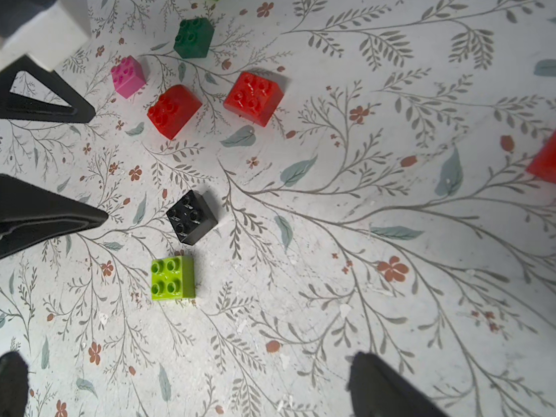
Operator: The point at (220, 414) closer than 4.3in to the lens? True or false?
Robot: false
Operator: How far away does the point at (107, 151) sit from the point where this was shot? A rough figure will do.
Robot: 14in
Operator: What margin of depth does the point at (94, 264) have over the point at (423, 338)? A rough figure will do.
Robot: 3in
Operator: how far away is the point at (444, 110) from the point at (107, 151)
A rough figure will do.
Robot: 13in
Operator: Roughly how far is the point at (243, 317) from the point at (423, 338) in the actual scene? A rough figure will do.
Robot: 5in
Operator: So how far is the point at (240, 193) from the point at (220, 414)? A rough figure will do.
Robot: 6in
